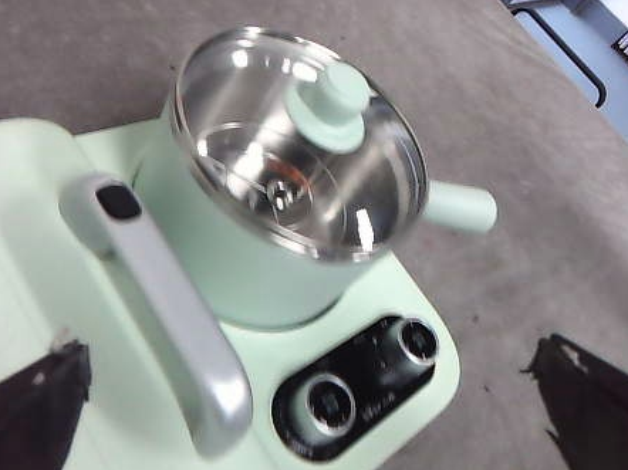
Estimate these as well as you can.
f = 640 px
Which way is the green lid knob from the hand, and how far along each of the hand's axes in mm? A rough figure will do. Answer in JSON. Count right and down and forward as positive.
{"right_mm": 6, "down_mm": -1, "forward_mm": 227}

